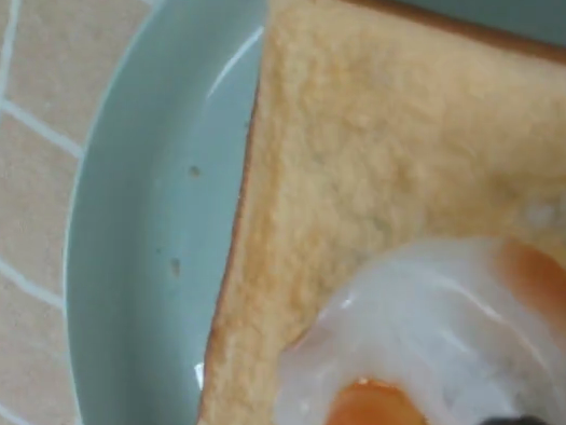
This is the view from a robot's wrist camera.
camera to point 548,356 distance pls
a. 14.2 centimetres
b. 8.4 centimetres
a. 14.2 centimetres
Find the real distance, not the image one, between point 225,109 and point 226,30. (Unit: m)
0.017 metres
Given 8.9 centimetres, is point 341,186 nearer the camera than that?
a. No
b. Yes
a. No
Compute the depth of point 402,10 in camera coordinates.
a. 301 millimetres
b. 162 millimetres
b. 162 millimetres
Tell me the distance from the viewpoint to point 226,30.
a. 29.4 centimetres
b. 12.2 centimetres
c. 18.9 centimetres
c. 18.9 centimetres
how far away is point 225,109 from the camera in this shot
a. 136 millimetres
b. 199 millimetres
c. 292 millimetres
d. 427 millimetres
b. 199 millimetres
